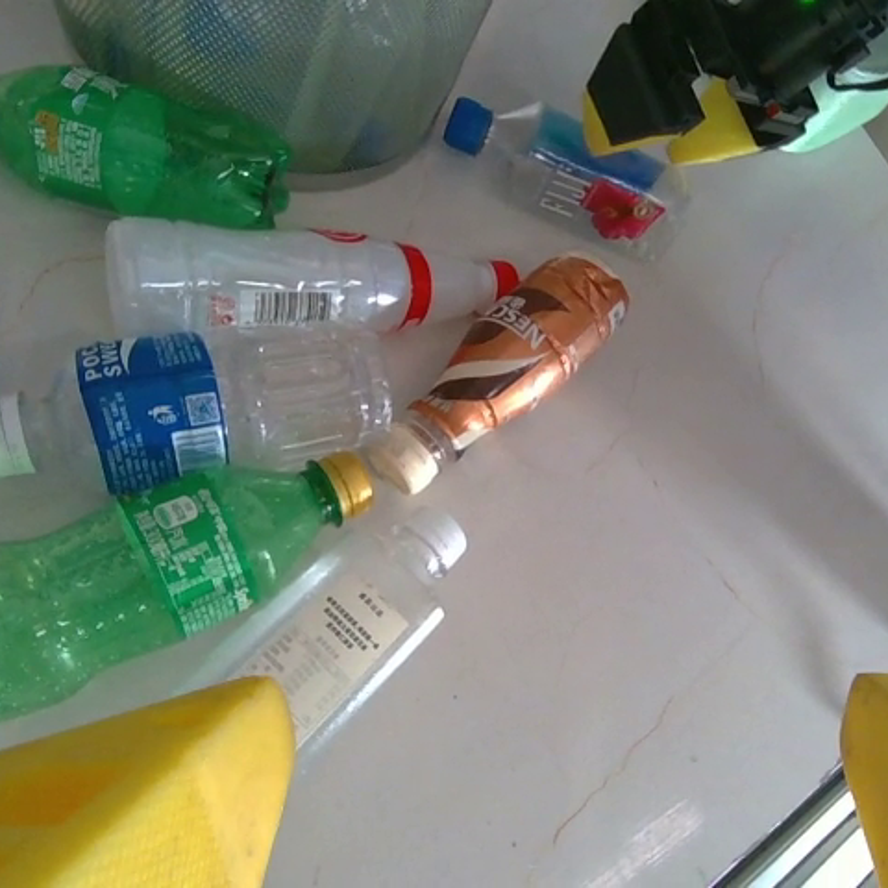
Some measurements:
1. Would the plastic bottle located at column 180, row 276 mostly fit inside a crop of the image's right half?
no
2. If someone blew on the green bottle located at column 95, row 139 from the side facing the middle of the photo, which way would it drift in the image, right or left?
left
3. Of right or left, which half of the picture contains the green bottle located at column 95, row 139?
left
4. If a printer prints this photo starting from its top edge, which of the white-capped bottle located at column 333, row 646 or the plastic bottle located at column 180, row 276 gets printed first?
the plastic bottle
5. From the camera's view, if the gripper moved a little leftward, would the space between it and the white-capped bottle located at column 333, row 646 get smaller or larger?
smaller
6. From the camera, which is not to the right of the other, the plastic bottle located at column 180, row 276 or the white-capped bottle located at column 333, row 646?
the plastic bottle
